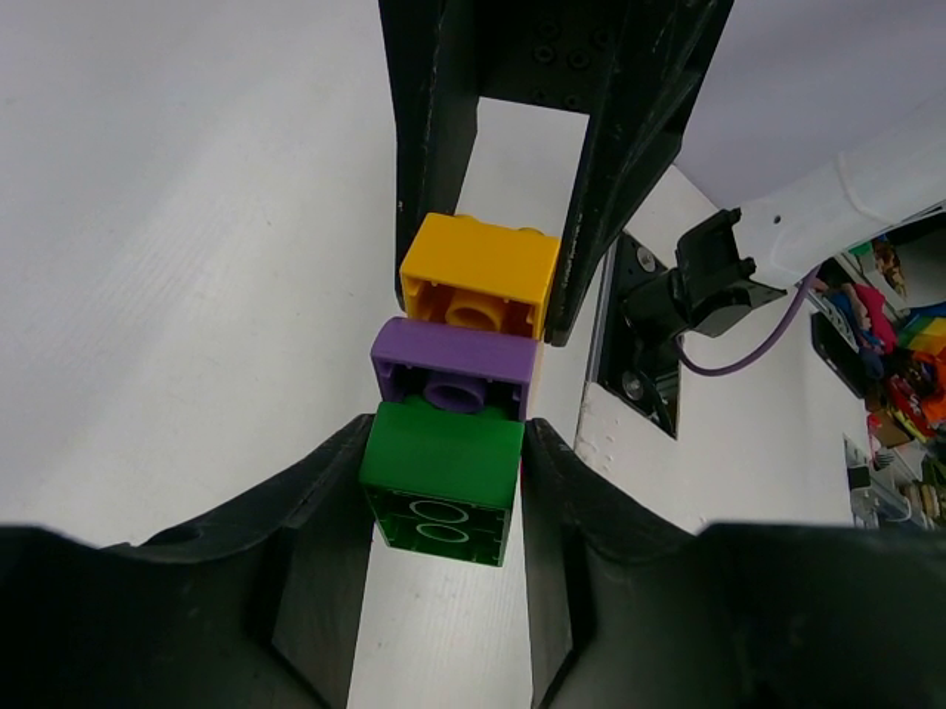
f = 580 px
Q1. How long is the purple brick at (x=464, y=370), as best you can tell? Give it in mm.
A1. 31

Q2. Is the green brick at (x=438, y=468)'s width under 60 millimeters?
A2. yes

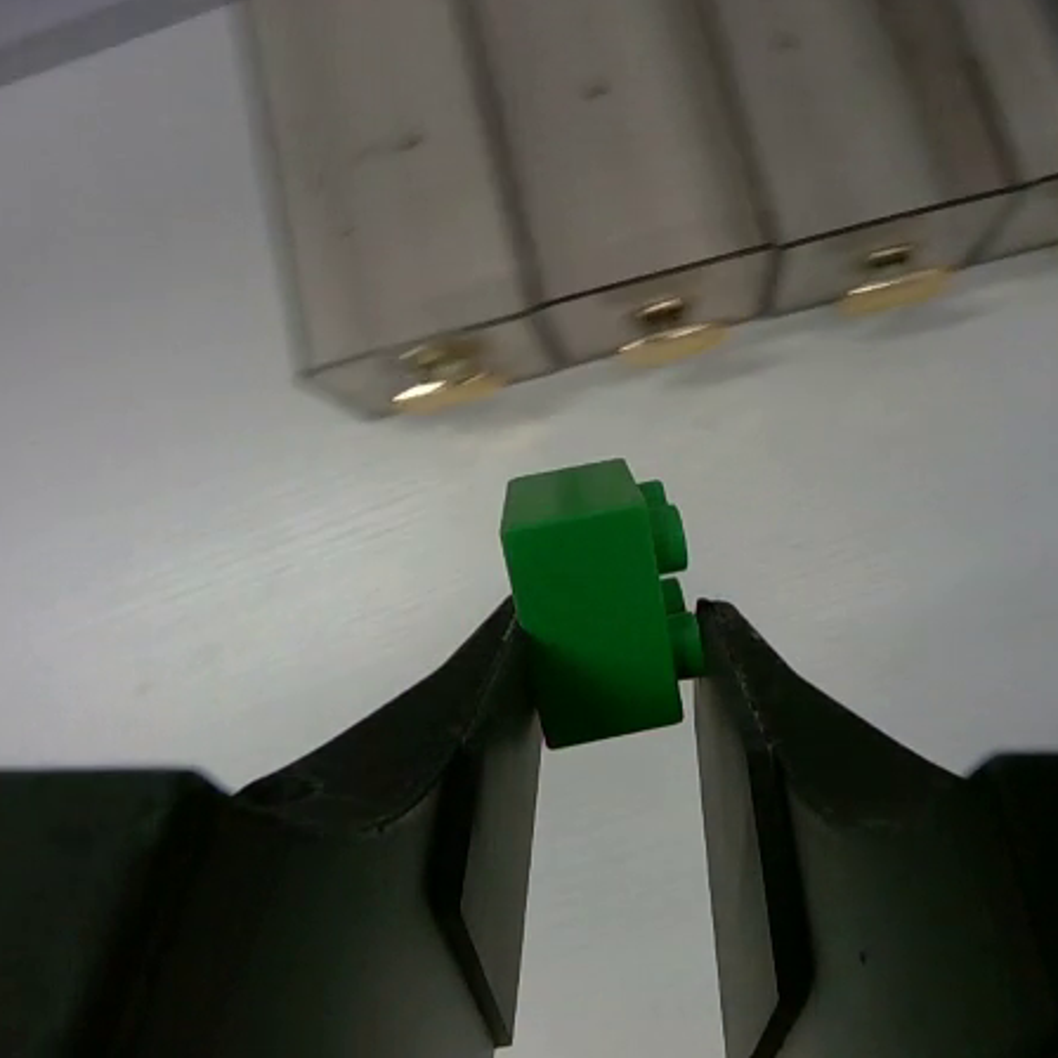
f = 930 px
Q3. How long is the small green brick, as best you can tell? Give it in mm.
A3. 40

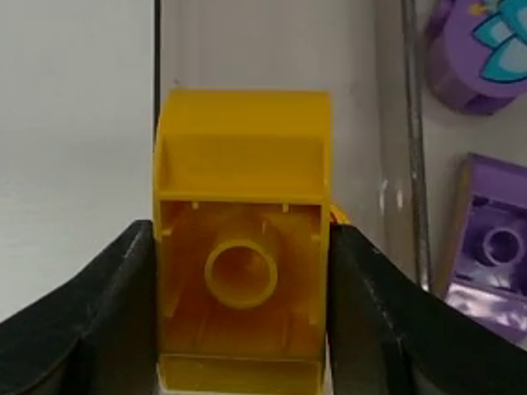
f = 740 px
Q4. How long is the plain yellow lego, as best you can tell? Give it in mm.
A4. 55

